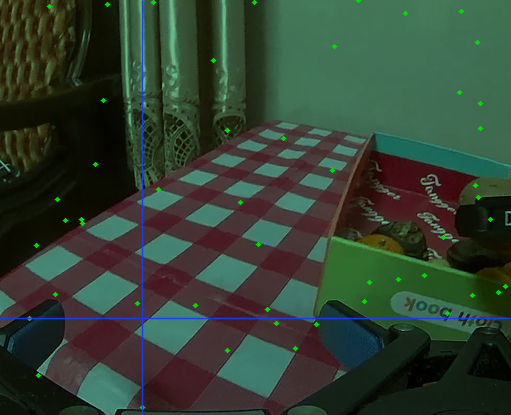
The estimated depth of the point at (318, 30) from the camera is 607 mm.
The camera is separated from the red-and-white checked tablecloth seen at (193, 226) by 322 mm.
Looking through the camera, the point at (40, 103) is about 524 mm away.
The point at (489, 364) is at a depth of 83 mm.
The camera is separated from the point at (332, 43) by 606 mm.
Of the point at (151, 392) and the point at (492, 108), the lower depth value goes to the point at (151, 392).
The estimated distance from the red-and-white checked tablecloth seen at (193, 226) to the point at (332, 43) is 447 mm.
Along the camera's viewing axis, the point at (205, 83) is 625 mm out.
